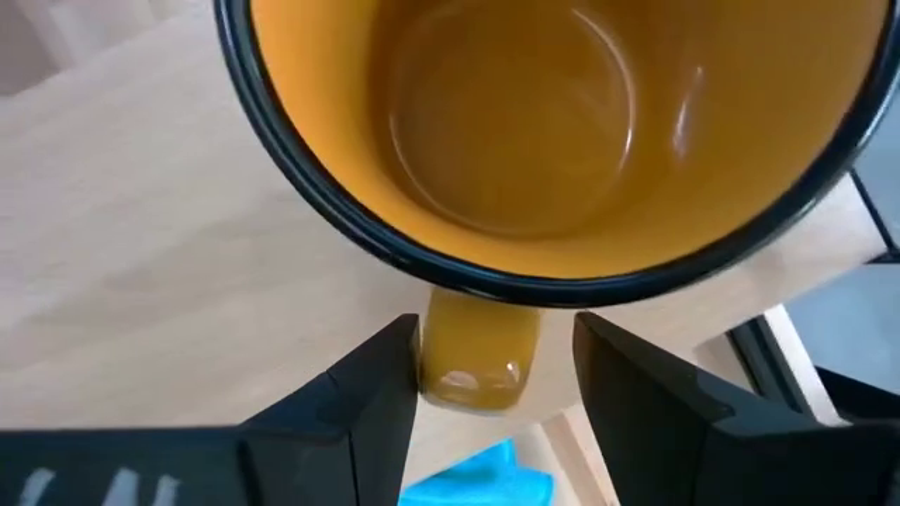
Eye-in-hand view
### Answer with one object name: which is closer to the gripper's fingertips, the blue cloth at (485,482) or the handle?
handle

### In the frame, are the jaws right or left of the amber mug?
left

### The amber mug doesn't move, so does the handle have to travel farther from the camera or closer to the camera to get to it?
farther

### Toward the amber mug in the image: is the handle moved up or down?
up

